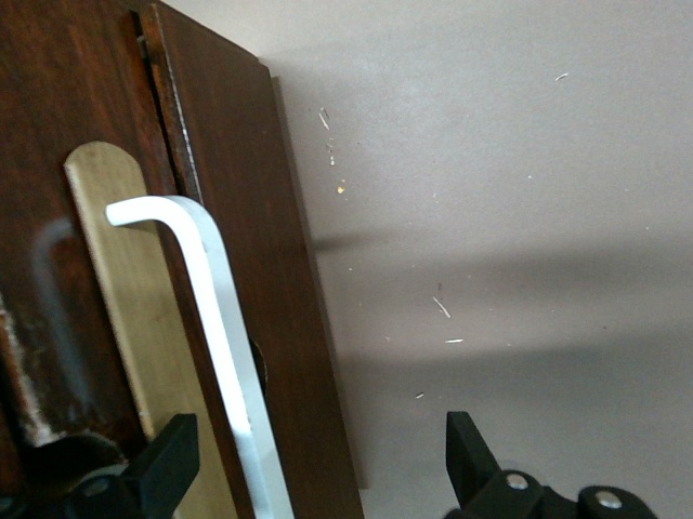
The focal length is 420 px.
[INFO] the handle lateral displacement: 3.8cm to the left.
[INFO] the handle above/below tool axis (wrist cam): 7.7cm up.
